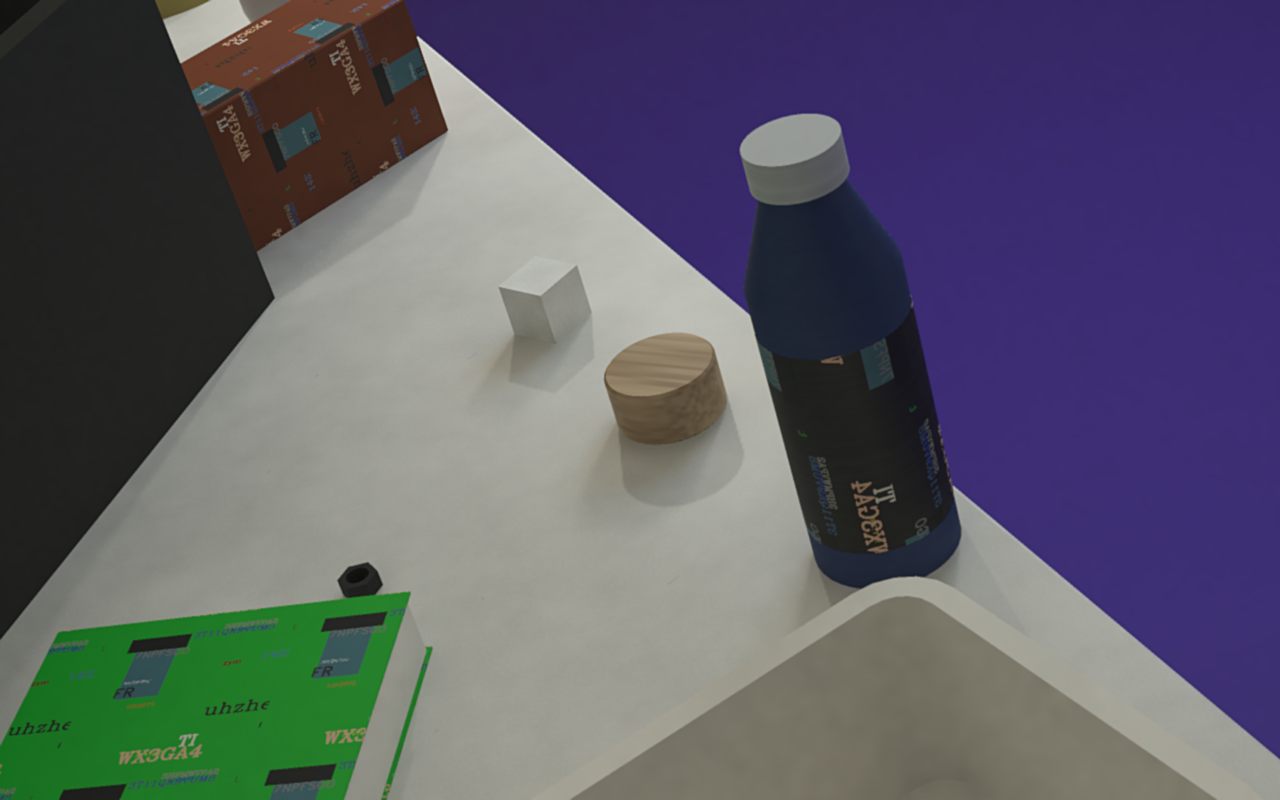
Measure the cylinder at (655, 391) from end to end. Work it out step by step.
Physical size ≈ 4.1 cm
Opposite edges: (611, 404), (720, 373)
Size in the image = √((720 − 611)² + (404 − 373)²) = 113 px
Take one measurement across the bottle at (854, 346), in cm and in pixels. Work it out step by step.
Physical size ≈ 4.8 cm
Opposite edges: (764, 367), (918, 332)
Size in the image = √((918 − 764)² + (367 − 332)²) = 158 px
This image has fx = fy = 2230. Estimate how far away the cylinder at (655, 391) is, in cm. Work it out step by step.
Distance = focal length × physical size ÷ size in the image = 2230 × 4.1 ÷ 113 = 80.9 cm
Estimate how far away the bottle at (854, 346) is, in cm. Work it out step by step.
Distance = focal length × physical size ÷ size in the image = 2230 × 4.8 ÷ 158 = 67.7 cm
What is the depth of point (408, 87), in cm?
104.8
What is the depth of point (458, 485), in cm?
82.1
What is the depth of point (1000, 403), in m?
1.856
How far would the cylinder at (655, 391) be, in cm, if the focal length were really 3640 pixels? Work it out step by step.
Distance = focal length × physical size ÷ size in the image = 3640 × 4.1 ÷ 113 = 132.1 cm
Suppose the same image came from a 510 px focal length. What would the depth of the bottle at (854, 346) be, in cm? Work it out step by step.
Distance = focal length × physical size ÷ size in the image = 510 × 4.8 ÷ 158 = 15.5 cm
